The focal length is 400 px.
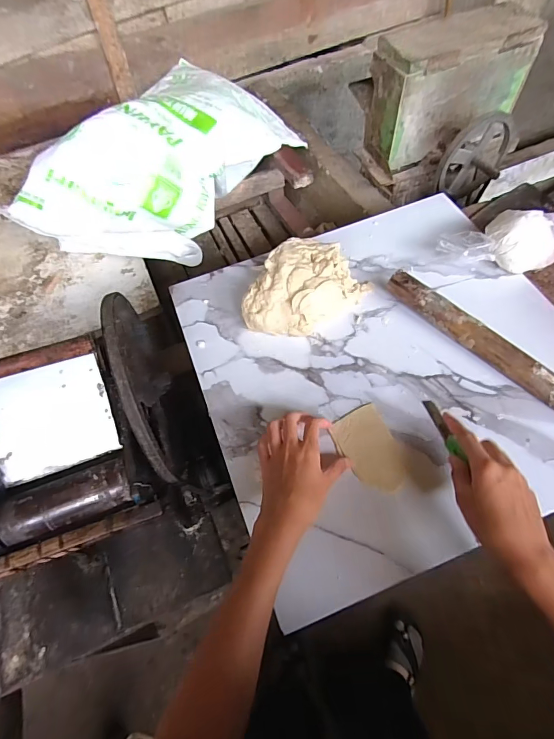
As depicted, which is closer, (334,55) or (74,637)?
(74,637)

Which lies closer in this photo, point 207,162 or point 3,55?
point 207,162

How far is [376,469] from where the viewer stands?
1.542 ft

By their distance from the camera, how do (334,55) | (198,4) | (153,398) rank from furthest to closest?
1. (334,55)
2. (198,4)
3. (153,398)

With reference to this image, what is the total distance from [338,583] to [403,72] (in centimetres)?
93.8

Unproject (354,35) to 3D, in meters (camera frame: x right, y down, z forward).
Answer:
(0.293, -1.267, 1.516)

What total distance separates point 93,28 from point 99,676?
1.774 m

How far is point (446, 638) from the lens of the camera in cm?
116.7

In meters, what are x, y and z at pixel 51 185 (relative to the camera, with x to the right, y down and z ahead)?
(-0.502, -0.411, 0.890)

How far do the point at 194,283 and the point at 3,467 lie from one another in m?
0.360

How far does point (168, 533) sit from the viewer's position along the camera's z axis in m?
0.653

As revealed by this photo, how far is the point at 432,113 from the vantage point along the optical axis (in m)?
0.909

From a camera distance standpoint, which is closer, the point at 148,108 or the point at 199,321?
the point at 199,321

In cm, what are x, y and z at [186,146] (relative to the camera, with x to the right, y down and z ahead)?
(-20.6, -50.7, 90.6)

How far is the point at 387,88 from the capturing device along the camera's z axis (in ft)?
2.858

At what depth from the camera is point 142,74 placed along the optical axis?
1248 millimetres

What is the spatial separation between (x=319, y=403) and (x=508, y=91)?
3.139 ft

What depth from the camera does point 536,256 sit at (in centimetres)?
56.9

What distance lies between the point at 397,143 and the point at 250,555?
0.949m

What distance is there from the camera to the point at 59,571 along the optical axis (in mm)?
623

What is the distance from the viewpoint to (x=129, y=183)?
0.920 metres

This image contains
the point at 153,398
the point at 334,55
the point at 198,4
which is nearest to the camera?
the point at 153,398

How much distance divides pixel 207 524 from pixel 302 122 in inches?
46.37
